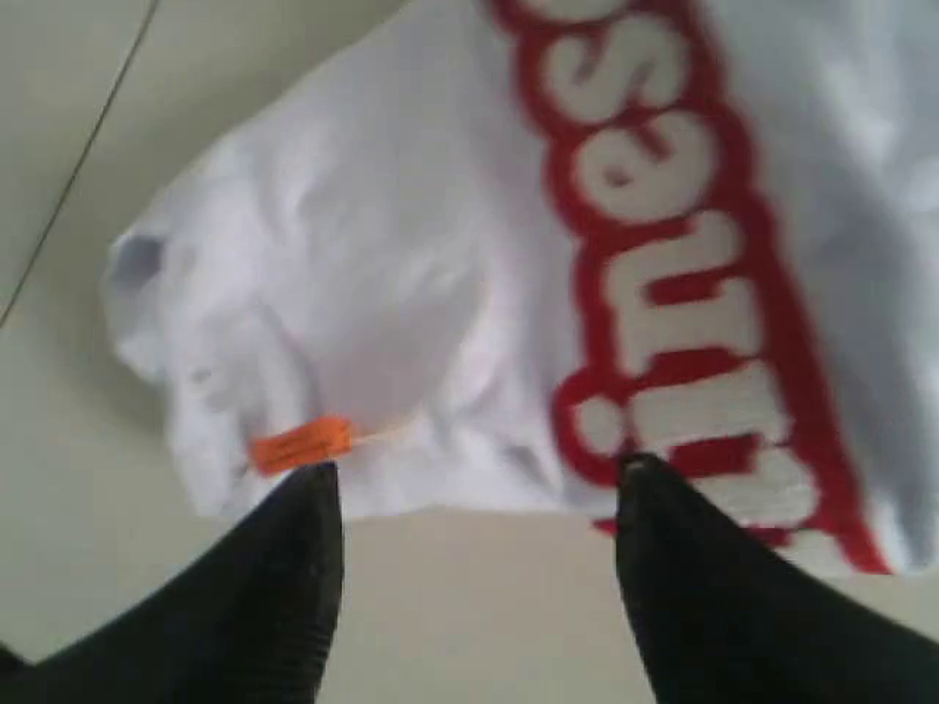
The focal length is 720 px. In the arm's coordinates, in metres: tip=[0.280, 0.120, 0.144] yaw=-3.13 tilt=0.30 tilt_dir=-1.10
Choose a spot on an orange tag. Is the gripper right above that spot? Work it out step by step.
Orange tag: at (302, 443)
Spot straight below the gripper: (520, 380)
Error right in the picture ≈ -0.072 m
Error up in the picture ≈ -0.021 m
Picture right, in the arm's axes = (cos(yaw), sin(yaw)) = (cos(-3.13), sin(-3.13)) = (-1.000, -0.012)
Picture up, in the arm's axes = (-sin(yaw), cos(yaw)) = (0.012, -1.000)
Move = error right × picture right + error up × picture up = -0.072 × (-1.000, -0.012) + (-0.021) × (0.012, -1.000) = (0.072, 0.022) m
New position = tip + move = (0.280, 0.120) + (0.072, 0.022) = (0.352, 0.142) m
Length of the move = √(0.072² + 0.022²) = 0.075 m
Lined up (within 0.02 m)? 0.075 ≥ 0.02, so no
